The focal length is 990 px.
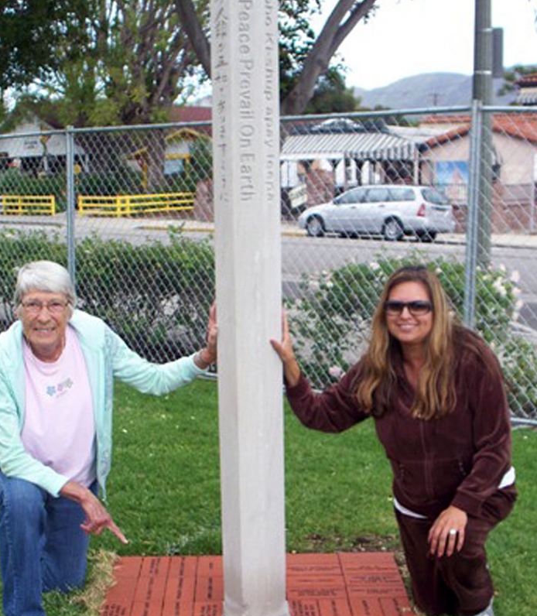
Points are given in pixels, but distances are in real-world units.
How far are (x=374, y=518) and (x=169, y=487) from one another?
1.09m

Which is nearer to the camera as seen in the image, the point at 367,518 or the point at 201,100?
the point at 367,518

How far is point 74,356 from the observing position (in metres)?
3.63

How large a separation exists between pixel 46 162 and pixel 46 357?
5535 mm

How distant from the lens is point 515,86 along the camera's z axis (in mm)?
51342

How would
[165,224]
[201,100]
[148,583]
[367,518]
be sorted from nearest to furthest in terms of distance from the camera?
[148,583]
[367,518]
[165,224]
[201,100]

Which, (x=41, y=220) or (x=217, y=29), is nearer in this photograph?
(x=217, y=29)

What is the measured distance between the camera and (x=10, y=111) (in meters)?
45.2

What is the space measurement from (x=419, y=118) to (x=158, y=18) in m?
27.1

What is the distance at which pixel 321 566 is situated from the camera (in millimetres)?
4103

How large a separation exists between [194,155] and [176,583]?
457 centimetres

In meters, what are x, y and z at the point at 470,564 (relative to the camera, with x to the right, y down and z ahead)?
(0.69, 0.88, 3.38)

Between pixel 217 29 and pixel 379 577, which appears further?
pixel 379 577

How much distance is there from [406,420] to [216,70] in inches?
53.9

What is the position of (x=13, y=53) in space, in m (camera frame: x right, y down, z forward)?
(-3.73, -3.72, 14.43)

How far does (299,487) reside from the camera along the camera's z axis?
5.03m

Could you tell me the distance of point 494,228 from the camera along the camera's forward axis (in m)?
6.31

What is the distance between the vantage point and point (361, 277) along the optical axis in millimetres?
6676

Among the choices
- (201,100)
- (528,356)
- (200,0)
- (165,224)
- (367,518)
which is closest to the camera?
(367,518)

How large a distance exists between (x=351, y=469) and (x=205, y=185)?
308cm

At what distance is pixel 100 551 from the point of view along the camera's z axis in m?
4.23

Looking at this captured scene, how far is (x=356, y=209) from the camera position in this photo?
6.64 meters

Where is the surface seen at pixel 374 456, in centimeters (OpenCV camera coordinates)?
(60, 83, 556)
